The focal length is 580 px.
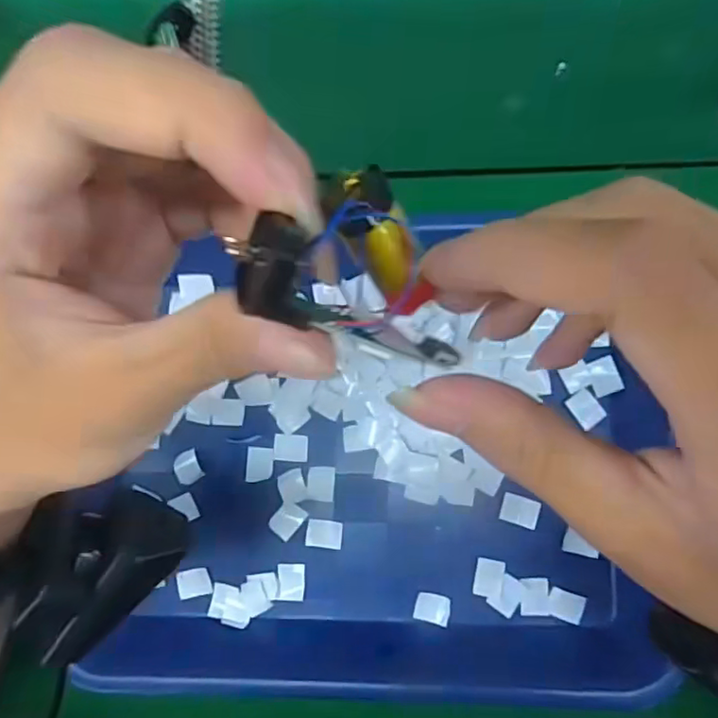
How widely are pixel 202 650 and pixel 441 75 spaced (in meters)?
0.429

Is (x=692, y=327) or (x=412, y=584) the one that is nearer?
(x=692, y=327)

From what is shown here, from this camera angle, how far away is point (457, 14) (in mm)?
440

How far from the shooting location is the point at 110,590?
0.200 m

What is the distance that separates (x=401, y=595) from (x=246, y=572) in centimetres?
8.9

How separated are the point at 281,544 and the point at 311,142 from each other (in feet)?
1.008

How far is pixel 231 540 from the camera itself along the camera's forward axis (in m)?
0.333

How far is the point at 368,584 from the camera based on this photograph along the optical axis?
12.62 inches

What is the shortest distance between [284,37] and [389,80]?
3.19 inches

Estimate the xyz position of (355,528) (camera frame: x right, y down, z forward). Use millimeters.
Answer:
(-2, 99, 326)

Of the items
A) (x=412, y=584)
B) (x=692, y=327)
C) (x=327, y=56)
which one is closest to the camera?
(x=692, y=327)

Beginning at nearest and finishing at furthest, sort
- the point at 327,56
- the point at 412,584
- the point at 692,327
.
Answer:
1. the point at 692,327
2. the point at 412,584
3. the point at 327,56

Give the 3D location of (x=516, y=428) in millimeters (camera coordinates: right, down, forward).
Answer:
(35, 16, 126)

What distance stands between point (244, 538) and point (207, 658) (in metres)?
0.074

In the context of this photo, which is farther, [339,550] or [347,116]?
[347,116]

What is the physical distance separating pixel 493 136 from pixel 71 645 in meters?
0.425

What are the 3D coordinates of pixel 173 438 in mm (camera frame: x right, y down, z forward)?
(-109, 50, 347)

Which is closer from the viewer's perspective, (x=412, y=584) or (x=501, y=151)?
(x=412, y=584)

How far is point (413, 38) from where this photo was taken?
44.9 centimetres

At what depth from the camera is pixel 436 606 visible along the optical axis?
12.32 inches

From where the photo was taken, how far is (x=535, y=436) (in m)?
0.125

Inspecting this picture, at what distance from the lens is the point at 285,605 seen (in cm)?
32.4

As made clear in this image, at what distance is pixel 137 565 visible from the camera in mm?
195
